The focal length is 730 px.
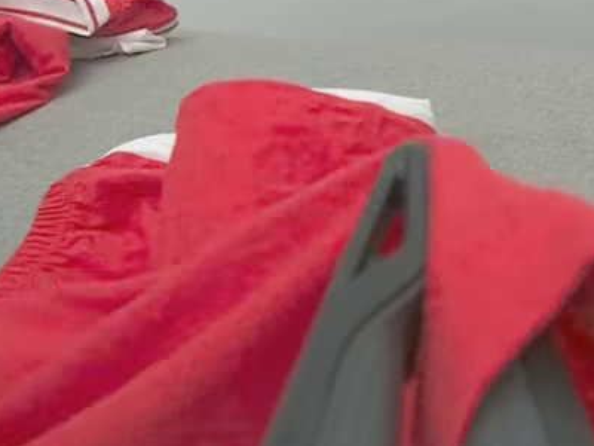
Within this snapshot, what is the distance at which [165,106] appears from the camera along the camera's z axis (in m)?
0.440

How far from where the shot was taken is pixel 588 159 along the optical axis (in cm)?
28.3

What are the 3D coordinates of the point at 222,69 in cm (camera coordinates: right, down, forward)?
(-4.8, -10.0, 47.4)

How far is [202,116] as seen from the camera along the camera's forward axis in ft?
0.834

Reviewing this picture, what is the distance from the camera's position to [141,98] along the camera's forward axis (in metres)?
0.464

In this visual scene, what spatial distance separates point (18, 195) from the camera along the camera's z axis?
1.306 ft

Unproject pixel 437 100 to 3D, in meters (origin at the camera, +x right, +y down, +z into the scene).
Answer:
(0.071, -0.062, 0.360)

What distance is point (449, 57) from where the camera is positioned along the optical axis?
1.346 ft

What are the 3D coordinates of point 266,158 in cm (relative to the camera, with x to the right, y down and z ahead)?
(-1.0, -2.2, 24.4)

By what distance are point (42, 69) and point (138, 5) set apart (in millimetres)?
84

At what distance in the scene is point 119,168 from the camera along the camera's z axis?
0.987 feet

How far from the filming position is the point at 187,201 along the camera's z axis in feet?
0.792

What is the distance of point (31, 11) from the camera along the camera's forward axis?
0.517 metres
